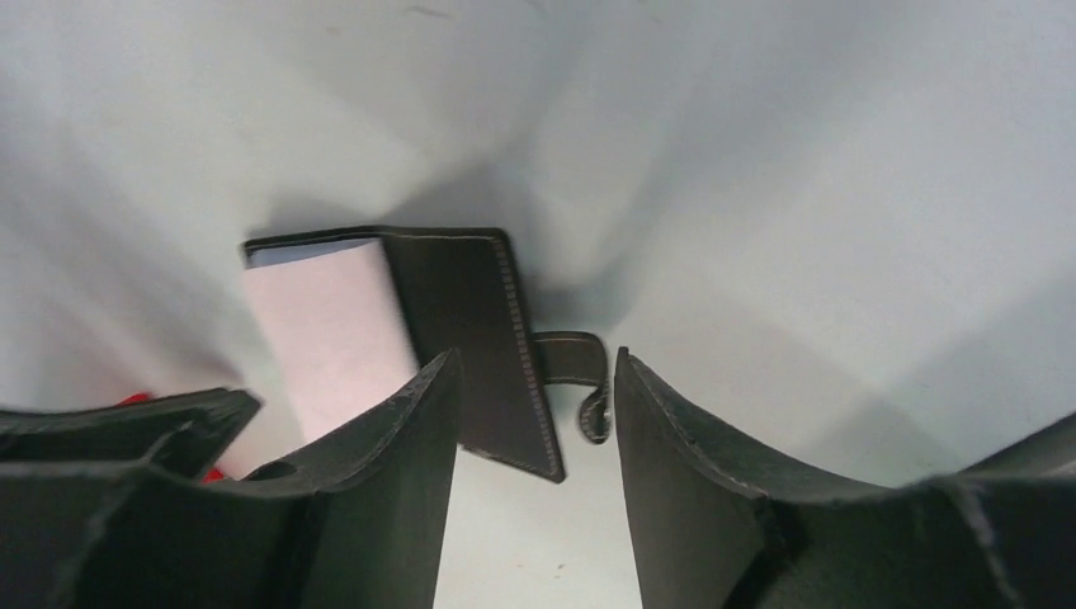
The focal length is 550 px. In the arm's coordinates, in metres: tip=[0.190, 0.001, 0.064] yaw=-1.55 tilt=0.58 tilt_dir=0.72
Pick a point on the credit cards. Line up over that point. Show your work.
Credit cards: at (331, 327)
Spot straight below the gripper: (601, 283)
Gap right in the picture ≈ -0.113 m
Gap up in the picture ≈ -0.032 m
Picture right, in the arm's axes = (cos(yaw), sin(yaw)) = (cos(-1.55), sin(-1.55)) = (0.021, -1.000)
Picture up, in the arm's axes = (-sin(yaw), cos(yaw)) = (1.000, 0.021)
Move = gap right × picture right + gap up × picture up = -0.113 × (0.021, -1.000) + (-0.032) × (1.000, 0.021) = (-0.034, 0.112) m
Goal = tip + move = (0.190, 0.001) + (-0.034, 0.112) = (0.156, 0.113) m
Distance to move = √((-0.034)² + 0.112²) = 0.117 m
Lined up to begin with (within 0.02 m)? 0.117 ≥ 0.02, so no
